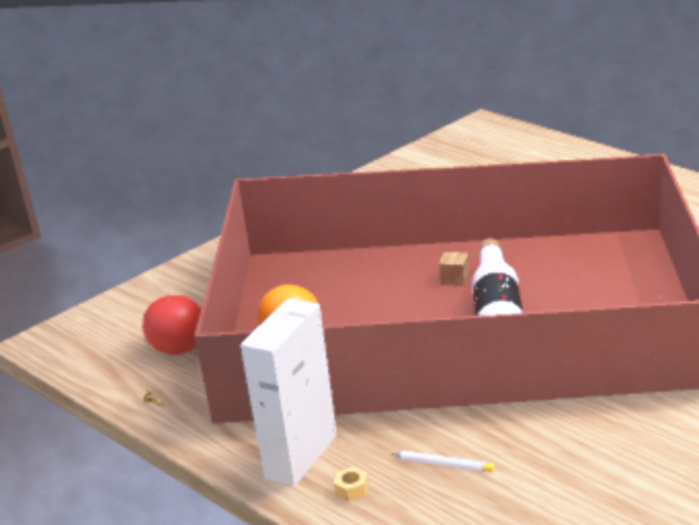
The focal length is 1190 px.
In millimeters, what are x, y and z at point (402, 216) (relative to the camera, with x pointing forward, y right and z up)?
(1702, 76, 66)

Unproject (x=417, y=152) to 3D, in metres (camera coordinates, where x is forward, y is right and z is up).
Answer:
(2.010, 0.114, 0.184)

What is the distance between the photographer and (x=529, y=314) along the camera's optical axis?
1313mm

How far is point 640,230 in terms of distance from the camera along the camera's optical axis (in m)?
1.699

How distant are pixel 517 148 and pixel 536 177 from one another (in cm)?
33.5

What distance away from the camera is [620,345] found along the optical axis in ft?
4.362

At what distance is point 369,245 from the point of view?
1727mm

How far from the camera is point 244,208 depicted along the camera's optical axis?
5.596 feet

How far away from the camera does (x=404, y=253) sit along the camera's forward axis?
1.705m

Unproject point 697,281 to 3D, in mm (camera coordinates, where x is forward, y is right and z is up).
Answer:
(1452, 435, -23)

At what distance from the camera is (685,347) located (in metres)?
1.328

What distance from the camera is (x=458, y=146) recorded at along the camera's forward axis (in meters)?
2.018

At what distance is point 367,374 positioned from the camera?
1.359m
